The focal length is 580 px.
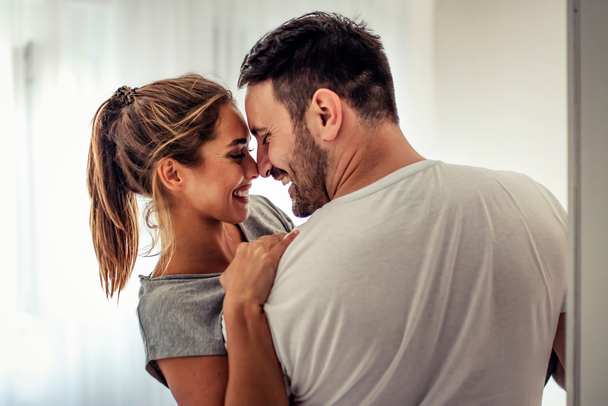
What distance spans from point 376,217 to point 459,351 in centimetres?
22

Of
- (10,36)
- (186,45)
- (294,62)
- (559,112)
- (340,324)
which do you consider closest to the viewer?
(340,324)

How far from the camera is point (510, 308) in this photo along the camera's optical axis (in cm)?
83

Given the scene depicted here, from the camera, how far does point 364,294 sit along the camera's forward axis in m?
0.78

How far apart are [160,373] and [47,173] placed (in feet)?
6.04

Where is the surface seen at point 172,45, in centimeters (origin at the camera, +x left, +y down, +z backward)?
(68, -81, -301)

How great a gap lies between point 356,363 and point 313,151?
39cm

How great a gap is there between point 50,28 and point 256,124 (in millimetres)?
2021

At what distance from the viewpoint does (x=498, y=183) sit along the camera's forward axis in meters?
0.89

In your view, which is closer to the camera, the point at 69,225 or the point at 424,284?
the point at 424,284

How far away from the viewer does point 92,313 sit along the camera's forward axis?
2.77 meters

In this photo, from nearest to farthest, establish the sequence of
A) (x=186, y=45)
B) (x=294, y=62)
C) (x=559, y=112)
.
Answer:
(x=294, y=62), (x=186, y=45), (x=559, y=112)

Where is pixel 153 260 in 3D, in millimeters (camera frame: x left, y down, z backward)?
(756, 289, -2899)

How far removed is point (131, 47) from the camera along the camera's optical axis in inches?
114

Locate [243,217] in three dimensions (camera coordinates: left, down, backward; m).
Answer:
(0.14, 0.03, -1.33)

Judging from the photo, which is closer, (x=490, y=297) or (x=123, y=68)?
(x=490, y=297)

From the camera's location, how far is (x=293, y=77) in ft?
3.35

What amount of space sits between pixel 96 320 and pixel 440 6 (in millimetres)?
3229

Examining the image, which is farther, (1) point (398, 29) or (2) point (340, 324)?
(1) point (398, 29)

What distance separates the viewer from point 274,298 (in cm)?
86

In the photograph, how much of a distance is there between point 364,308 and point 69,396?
94.0 inches

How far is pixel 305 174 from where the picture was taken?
1.06 metres

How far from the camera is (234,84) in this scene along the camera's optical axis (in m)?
3.15
